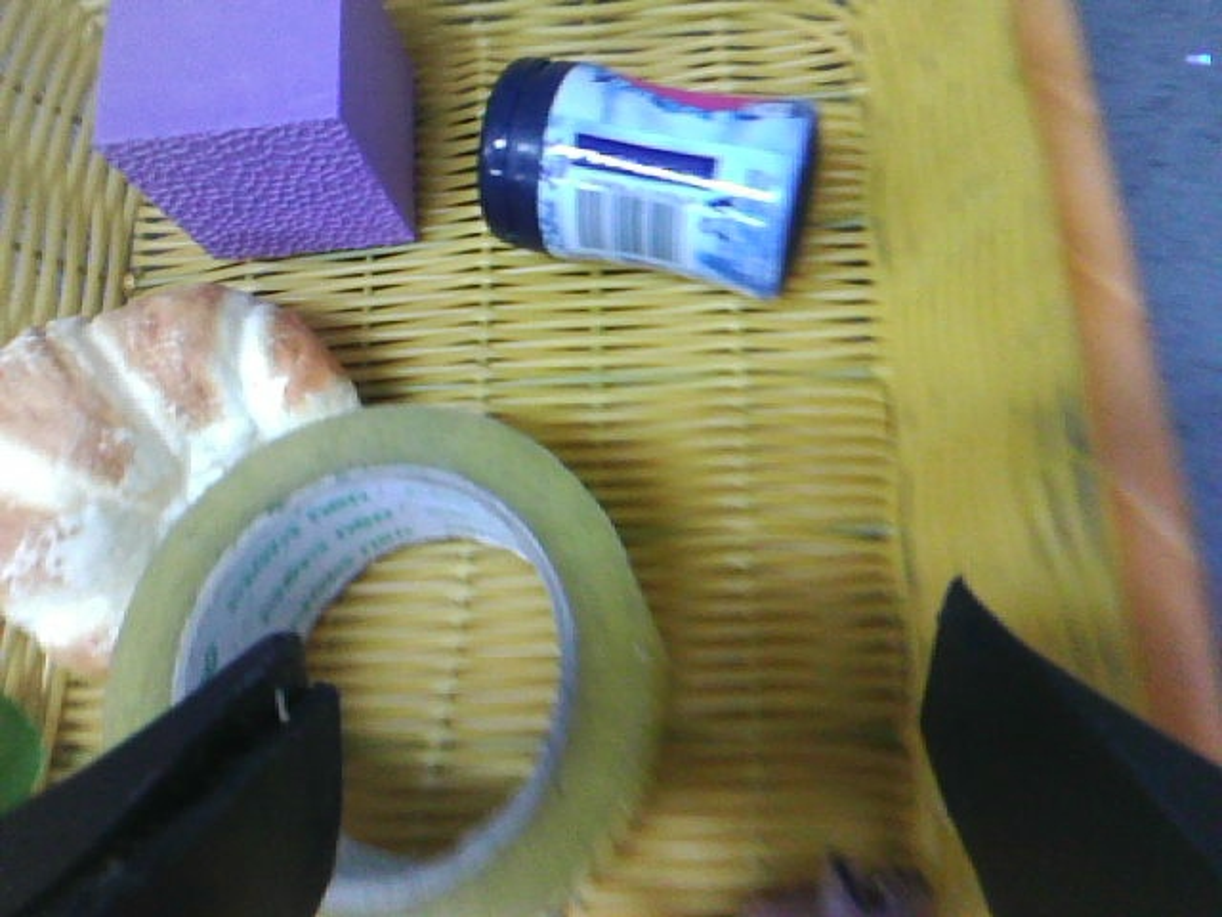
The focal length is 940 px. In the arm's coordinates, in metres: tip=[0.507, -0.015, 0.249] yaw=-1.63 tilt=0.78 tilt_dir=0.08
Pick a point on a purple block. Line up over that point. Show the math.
Purple block: pixel (258, 125)
Going straight down, the gripper lands at: (692, 764)
Gap right in the picture ≈ -0.088 m
Gap up in the picture ≈ 0.136 m
Picture right, in the arm's axes = (cos(yaw), sin(yaw)) = (cos(-1.63), sin(-1.63)) = (-0.059, -0.998)
Picture up, in the arm's axes = (-sin(yaw), cos(yaw)) = (0.998, -0.059)
Move = gap right * picture right + gap up * picture up = -0.088 * (-0.059, -0.998) + 0.136 * (0.998, -0.059) = (0.141, 0.080) m
New position = tip + move = (0.507, -0.015) + (0.141, 0.080) = (0.648, 0.065) m
Distance to move = sqrt(0.141^2 + 0.080^2) = 0.162 m
Lined up already (within 0.02 m)? 0.162 >= 0.02, so no
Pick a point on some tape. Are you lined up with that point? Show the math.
Tape: pixel (384, 652)
Going straight down, the gripper lands at: (692, 764)
Gap right in the picture ≈ -0.079 m
Gap up in the picture ≈ 0.029 m
Picture right, in the arm's axes = (cos(yaw), sin(yaw)) = (cos(-1.63), sin(-1.63)) = (-0.059, -0.998)
Picture up, in the arm's axes = (-sin(yaw), cos(yaw)) = (0.998, -0.059)
Move = gap right * picture right + gap up * picture up = -0.079 * (-0.059, -0.998) + 0.029 * (0.998, -0.059) = (0.034, 0.077) m
New position = tip + move = (0.507, -0.015) + (0.034, 0.077) = (0.541, 0.062) m
Distance to move = sqrt(0.034^2 + 0.077^2) = 0.084 m
Lined up (within 0.02 m)? 0.084 >= 0.02, so no
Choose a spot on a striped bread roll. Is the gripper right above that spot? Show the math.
Striped bread roll: pixel (134, 440)
Going straight down, the gripper lands at: (692, 764)
Gap right in the picture ≈ -0.126 m
Gap up in the picture ≈ 0.073 m
Picture right, in the arm's axes = (cos(yaw), sin(yaw)) = (cos(-1.63), sin(-1.63)) = (-0.059, -0.998)
Picture up, in the arm's axes = (-sin(yaw), cos(yaw)) = (0.998, -0.059)
Move = gap right * picture right + gap up * picture up = -0.126 * (-0.059, -0.998) + 0.073 * (0.998, -0.059) = (0.080, 0.121) m
New position = tip + move = (0.507, -0.015) + (0.080, 0.121) = (0.587, 0.106) m
Distance to move = sqrt(0.080^2 + 0.121^2) = 0.145 m
Lined up (within 0.02 m)? 0.145 >= 0.02, so no
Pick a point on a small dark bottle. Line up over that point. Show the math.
Small dark bottle: pixel (650, 172)
Going straight down, the gripper lands at: (692, 764)
Gap right in the picture ≈ 0.000 m
Gap up in the picture ≈ 0.129 m
Picture right, in the arm's axes = (cos(yaw), sin(yaw)) = (cos(-1.63), sin(-1.63)) = (-0.059, -0.998)
Picture up, in the arm's axes = (-sin(yaw), cos(yaw)) = (0.998, -0.059)
Move = gap right * picture right + gap up * picture up = 0.000 * (-0.059, -0.998) + 0.129 * (0.998, -0.059) = (0.129, -0.008) m
New position = tip + move = (0.507, -0.015) + (0.129, -0.008) = (0.636, -0.023) m
Distance to move = sqrt(0.129^2 + (-0.008)^2) = 0.129 m
Lined up already (within 0.02 m)? 0.129 >= 0.02, so no
